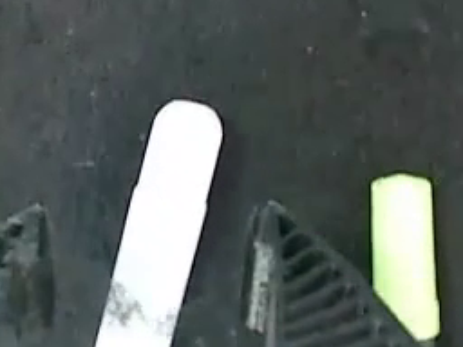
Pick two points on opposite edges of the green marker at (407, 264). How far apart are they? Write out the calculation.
Physical span ≈ 1.1 cm
Edge pixels: (371, 267), (436, 263)
Span in the image = √((436 − 371)² + (267 − 263)²) = 65 px
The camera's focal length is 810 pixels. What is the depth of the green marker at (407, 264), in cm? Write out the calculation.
Distance = focal length × physical span / span in the image = 810 × 1.1 / 65 = 13.7 cm
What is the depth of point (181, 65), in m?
0.144
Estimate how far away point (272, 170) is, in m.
0.145
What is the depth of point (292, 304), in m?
0.109
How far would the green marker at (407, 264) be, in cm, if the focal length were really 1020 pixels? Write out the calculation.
Distance = focal length × physical span / span in the image = 1020 × 1.1 / 65 = 17.3 cm
